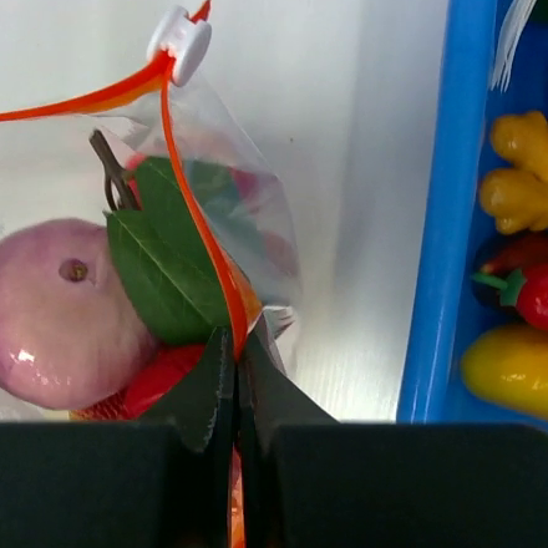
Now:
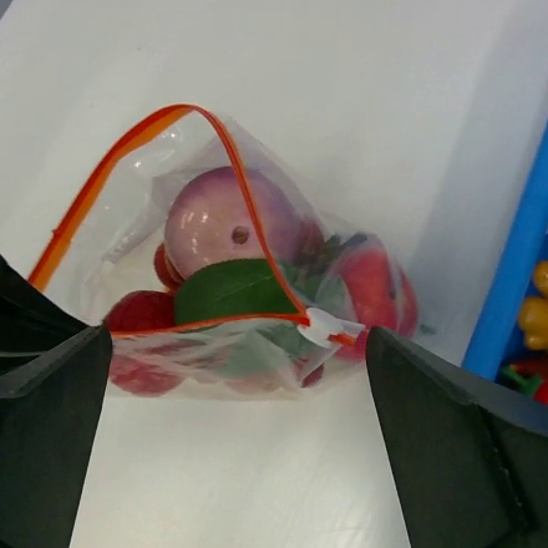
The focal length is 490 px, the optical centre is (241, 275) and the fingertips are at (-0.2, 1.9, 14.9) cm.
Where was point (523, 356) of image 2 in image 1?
[498, 245]
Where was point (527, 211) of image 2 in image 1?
[457, 65]
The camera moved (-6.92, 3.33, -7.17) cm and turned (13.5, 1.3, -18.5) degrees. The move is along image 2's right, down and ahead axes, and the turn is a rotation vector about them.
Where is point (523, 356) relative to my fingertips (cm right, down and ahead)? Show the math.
In image 1: (498, 245)
Lens distortion: small
With the camera's turn undone = (498, 245) rotated by (-13.5, -1.3, 18.5) degrees = (470, 443)
Parallax in y = 443 − 356 = 87 px
Pixels from centre = 443 − 275 = 168 px
Depth = (focal length × move down − pixels from centre × move ahead) ÷ parallax = (490 × 3.33 − 168 × (-7.17)) ÷ 87 = (1631.7 − (-1204.56)) ÷ 87 = 2836.26 ÷ 87 = 32.6 cm
Right of the camera ≈ 19.1 cm
Down from the camera ≈ 5.5 cm
Offset = (right, down, depth) − fingertips = (19.1, 5.5, 32.6) − (-0.2, 1.9, 14.9) = (19.3, 3.6, 17.7) cm
Between the fingers? no
